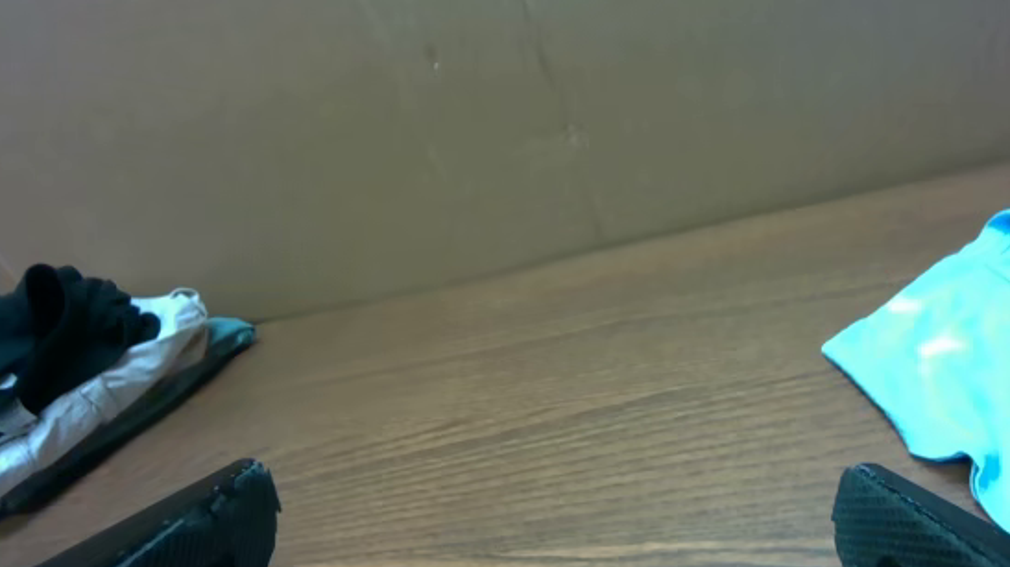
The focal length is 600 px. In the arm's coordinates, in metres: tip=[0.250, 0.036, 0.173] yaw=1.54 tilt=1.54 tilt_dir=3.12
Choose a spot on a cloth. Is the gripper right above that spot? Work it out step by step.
Cloth: at (996, 359)
Going straight down, the gripper lands: below the image
Gap right in the image: about 0.201 m
Gap up in the image: about 0.213 m
Image right, in the arm's axes = (cos(yaw), sin(yaw)) = (cos(1.54), sin(1.54)) = (0.031, 1.000)
Image up, in the arm's axes = (-sin(yaw), cos(yaw)) = (-1.000, 0.031)
Move = gap right * image right + gap up * image up = 0.201 * (0.031, 1.000) + 0.213 * (-1.000, 0.031) = (-0.207, 0.208) m
Target = tip + move = (0.250, 0.036) + (-0.207, 0.208) = (0.043, 0.244) m
Distance to move = sqrt((-0.207)^2 + 0.208^2) = 0.293 m
Lined up (within 0.02 m)? 0.293 >= 0.02, so no
